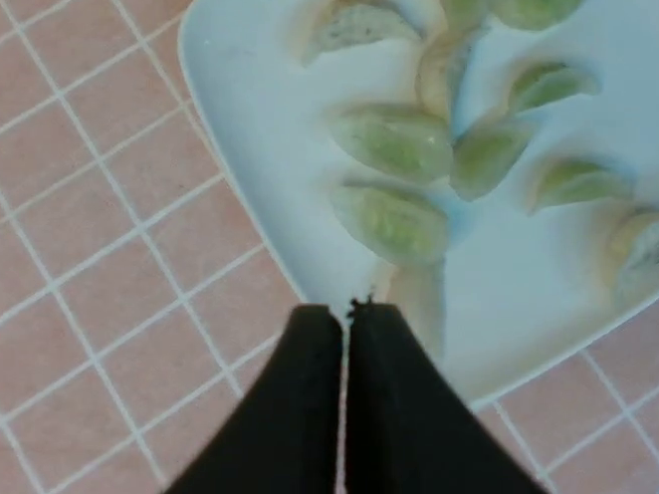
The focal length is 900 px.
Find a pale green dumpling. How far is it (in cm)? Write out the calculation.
Position in the image: (389, 136)
Edge pixels: (334, 120), (451, 157)
Span in pixels = √((451 − 334)² + (157 − 120)²) = 123 px
True span ≈ 5.8 cm
Depth = focal length × true span ÷ span in pixels = 900 × 5.8 ÷ 123 = 42.4 cm
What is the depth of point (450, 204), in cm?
42.9
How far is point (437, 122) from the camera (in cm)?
42.3
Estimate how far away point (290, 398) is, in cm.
8.9
